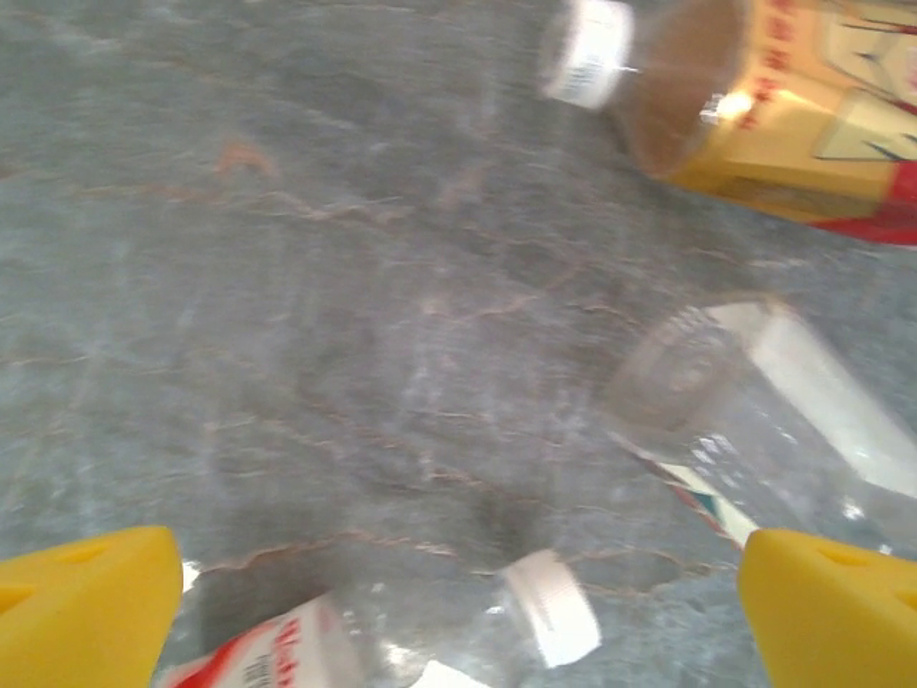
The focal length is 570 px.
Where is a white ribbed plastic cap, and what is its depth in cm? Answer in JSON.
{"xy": [546, 588], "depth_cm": 16.8}
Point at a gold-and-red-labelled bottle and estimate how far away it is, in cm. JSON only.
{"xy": [771, 106], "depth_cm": 15.9}
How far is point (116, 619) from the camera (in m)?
0.078
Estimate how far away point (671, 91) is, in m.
0.175
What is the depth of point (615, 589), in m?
0.215
